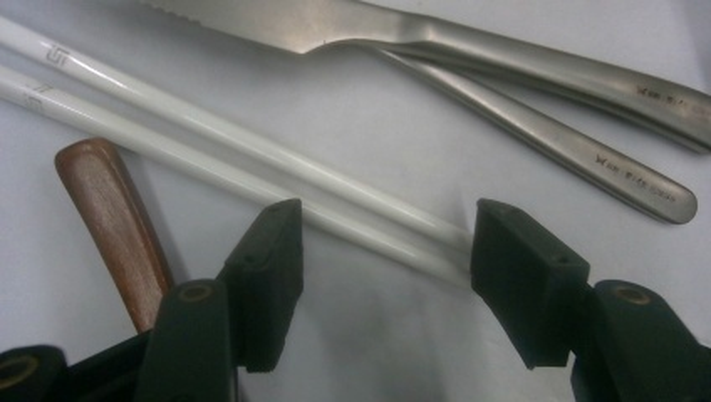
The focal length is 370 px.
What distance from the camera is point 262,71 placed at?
0.112m

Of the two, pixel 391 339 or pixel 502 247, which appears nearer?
pixel 502 247

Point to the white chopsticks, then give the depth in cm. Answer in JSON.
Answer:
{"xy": [254, 178], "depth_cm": 11.0}

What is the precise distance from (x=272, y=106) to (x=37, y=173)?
0.233ft

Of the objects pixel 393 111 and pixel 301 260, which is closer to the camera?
pixel 301 260

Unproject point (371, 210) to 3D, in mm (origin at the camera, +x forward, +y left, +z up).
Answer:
(112, -5, -3)

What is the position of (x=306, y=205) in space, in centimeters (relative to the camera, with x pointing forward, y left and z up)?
(11.0, 1.5, -0.1)

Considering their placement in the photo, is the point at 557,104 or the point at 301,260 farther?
the point at 557,104

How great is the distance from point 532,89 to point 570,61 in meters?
0.013

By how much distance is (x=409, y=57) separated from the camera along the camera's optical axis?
111 mm

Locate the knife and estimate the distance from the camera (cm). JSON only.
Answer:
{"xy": [470, 41], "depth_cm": 10.6}

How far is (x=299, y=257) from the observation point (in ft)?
0.288

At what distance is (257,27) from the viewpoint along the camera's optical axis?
0.097m

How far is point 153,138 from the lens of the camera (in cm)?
10.9

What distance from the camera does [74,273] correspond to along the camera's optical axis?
0.344ft

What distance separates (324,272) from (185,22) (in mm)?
88

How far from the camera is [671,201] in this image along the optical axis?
0.115m

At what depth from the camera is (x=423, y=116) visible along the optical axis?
0.375ft

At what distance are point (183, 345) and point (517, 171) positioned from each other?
10.4 cm
